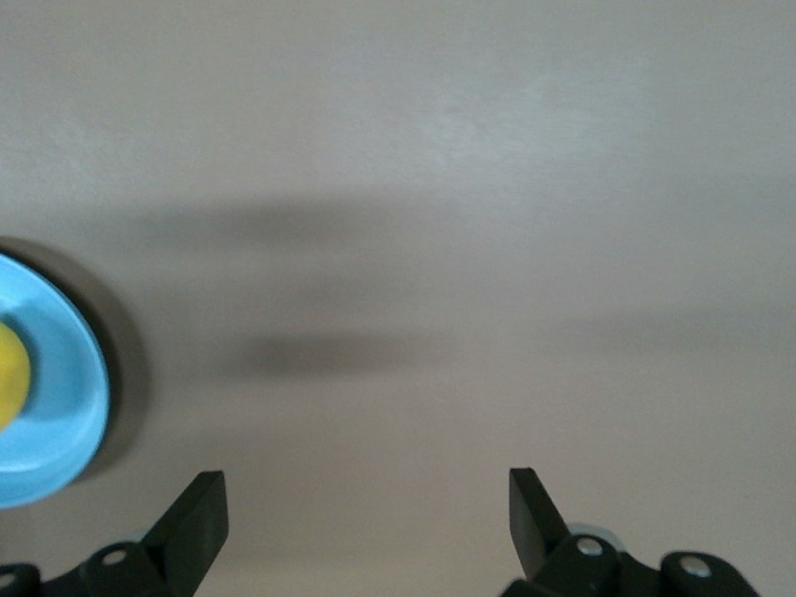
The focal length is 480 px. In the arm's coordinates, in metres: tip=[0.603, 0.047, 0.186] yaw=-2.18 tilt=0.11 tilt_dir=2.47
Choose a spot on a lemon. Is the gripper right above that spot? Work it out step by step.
Lemon: at (10, 373)
Spot straight below the gripper: (385, 322)
Offset right in the picture ≈ -0.256 m
Offset up in the picture ≈ -0.026 m
Picture right, in the arm's axes = (cos(yaw), sin(yaw)) = (cos(-2.18), sin(-2.18)) = (-0.572, -0.820)
Picture up, in the arm's axes = (-sin(yaw), cos(yaw)) = (0.820, -0.572)
Move = offset right · picture right + offset up · picture up = -0.256 · (-0.572, -0.820) + (-0.026) · (0.820, -0.572) = (0.125, 0.225) m
Goal = tip + move = (0.603, 0.047) + (0.125, 0.225) = (0.728, 0.272) m
Length of the move = √(0.125² + 0.225²) = 0.257 m
Lined up (within 0.02 m)? 0.257 ≥ 0.02, so no
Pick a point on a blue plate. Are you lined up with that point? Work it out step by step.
Blue plate: at (50, 386)
Spot straight below the gripper: (385, 322)
Offset right in the picture ≈ -0.249 m
Offset up in the picture ≈ -0.045 m
Picture right, in the arm's axes = (cos(yaw), sin(yaw)) = (cos(-2.18), sin(-2.18)) = (-0.572, -0.820)
Picture up, in the arm's axes = (-sin(yaw), cos(yaw)) = (0.820, -0.572)
Move = offset right · picture right + offset up · picture up = -0.249 · (-0.572, -0.820) + (-0.045) · (0.820, -0.572) = (0.106, 0.230) m
Goal = tip + move = (0.603, 0.047) + (0.106, 0.230) = (0.709, 0.277) m
Length of the move = √(0.106² + 0.230²) = 0.253 m
Lined up (within 0.02 m)? 0.253 ≥ 0.02, so no
